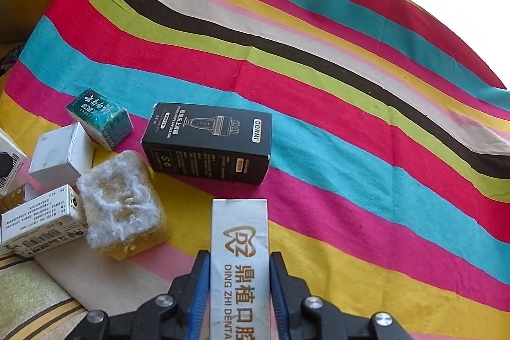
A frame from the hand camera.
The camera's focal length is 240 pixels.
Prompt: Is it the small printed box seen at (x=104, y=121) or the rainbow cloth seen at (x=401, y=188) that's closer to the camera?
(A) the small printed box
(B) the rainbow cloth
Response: A

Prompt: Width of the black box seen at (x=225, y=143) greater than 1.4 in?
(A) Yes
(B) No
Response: A

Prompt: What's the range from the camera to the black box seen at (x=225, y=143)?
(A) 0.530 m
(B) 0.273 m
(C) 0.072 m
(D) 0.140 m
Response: D

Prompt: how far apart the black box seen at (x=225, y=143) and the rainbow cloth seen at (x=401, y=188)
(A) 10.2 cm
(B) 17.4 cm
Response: B

